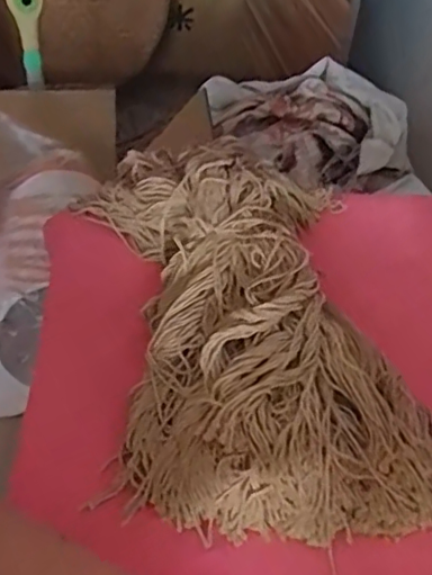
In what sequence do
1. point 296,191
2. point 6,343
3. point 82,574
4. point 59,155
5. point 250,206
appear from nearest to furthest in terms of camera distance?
point 82,574
point 250,206
point 296,191
point 6,343
point 59,155

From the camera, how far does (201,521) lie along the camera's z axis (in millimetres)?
387

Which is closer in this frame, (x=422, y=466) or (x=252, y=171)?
(x=422, y=466)

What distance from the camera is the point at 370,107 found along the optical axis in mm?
1058

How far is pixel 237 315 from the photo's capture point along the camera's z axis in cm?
42.5

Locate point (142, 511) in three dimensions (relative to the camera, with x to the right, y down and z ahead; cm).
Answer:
(-4.5, 13.5, 39.0)

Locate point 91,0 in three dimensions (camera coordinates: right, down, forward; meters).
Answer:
(-0.425, -0.979, 2.232)

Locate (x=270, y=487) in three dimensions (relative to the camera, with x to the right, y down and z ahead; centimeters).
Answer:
(3.3, 12.1, 39.1)

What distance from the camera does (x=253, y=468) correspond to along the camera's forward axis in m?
0.392

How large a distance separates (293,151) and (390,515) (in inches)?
30.71

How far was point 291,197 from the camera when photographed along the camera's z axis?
0.579 metres

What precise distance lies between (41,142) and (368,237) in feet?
2.234

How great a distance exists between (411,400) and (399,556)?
103 millimetres

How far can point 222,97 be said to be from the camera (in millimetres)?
1241

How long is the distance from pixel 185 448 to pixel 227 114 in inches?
34.00

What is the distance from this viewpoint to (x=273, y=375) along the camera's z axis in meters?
0.405

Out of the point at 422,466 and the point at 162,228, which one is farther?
the point at 162,228

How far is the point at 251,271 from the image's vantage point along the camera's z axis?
1.532ft

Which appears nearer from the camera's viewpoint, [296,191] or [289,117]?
[296,191]

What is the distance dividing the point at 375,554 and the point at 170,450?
13.5 cm

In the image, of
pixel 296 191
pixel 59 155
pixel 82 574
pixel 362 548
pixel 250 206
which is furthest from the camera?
pixel 59 155

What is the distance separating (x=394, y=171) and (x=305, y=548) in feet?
2.715

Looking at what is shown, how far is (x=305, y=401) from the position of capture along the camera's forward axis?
1.288 ft
